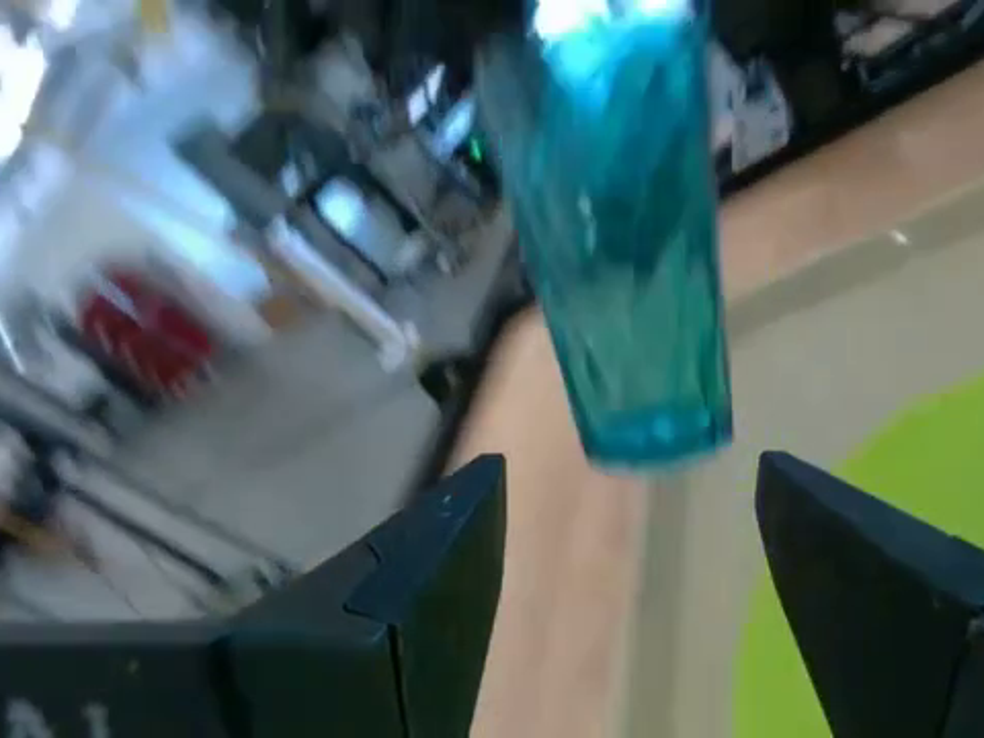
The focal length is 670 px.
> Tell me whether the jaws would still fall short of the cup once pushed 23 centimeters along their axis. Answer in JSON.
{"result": false}
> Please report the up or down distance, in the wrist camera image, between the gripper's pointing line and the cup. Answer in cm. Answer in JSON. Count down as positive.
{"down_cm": -2}
